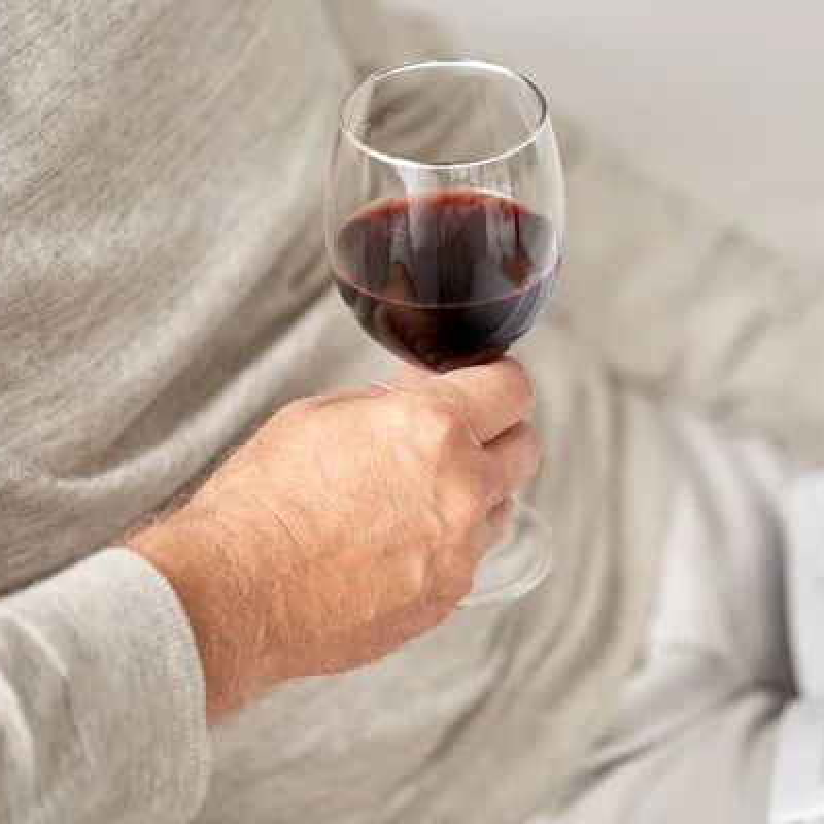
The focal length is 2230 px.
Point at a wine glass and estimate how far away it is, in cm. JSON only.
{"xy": [450, 237], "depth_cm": 74.4}
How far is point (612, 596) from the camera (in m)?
1.00
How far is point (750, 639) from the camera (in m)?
1.03
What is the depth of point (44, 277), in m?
0.81
